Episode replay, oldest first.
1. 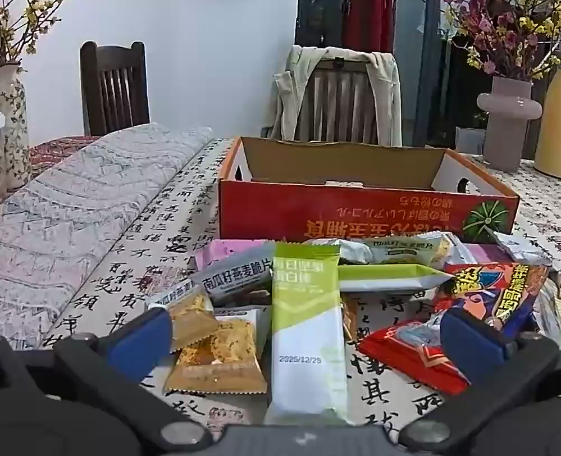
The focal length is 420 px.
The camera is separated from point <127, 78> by 126 cm.
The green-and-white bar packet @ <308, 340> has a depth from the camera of 25 cm.
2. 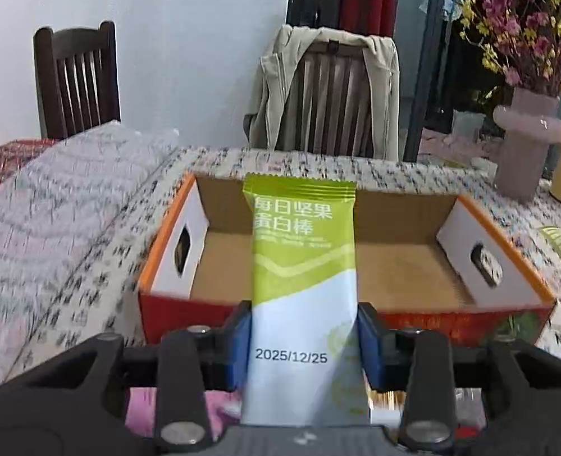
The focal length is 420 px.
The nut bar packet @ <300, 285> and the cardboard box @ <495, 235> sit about 33 cm from each other.
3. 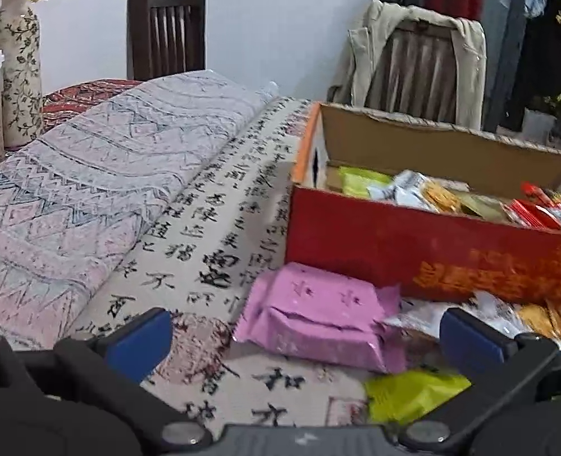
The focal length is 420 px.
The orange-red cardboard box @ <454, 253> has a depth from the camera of 25 cm.
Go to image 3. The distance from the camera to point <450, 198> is 38 cm.
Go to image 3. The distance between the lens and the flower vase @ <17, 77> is 40 cm.
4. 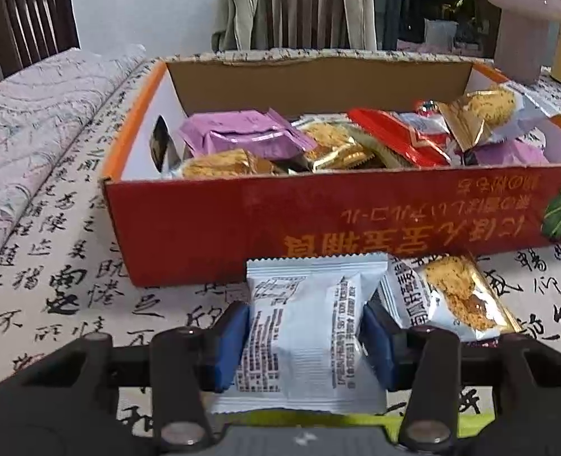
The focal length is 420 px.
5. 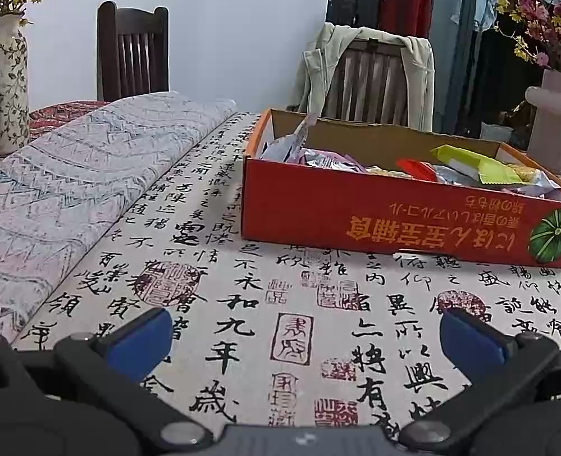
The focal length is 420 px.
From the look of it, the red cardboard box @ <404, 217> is 33 cm from the camera.
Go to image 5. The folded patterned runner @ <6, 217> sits 32 cm from the camera.
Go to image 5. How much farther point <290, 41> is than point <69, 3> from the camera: 124 cm.
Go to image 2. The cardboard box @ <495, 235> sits 40 cm from the camera.
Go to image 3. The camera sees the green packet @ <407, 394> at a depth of 17 cm.
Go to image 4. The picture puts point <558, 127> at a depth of 28 cm.
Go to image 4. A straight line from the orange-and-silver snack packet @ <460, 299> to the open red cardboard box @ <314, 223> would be 9 cm long.
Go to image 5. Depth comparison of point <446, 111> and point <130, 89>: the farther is point <446, 111>.
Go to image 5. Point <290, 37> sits 197 cm from the camera.
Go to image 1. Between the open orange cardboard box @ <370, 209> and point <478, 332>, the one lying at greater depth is the open orange cardboard box @ <370, 209>.
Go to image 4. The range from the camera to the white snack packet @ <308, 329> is 13 cm.
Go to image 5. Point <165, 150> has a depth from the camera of 49 cm.
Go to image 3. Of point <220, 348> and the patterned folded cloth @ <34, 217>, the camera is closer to point <220, 348>.
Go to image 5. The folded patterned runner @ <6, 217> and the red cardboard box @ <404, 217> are 35 cm apart.
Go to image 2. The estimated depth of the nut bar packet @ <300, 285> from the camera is 15 cm.
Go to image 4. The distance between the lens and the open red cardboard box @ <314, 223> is 21 cm.
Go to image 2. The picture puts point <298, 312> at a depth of 15 cm.
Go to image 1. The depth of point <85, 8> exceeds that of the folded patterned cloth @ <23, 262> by 58 cm.
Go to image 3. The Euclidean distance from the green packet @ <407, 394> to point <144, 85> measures 57 cm.
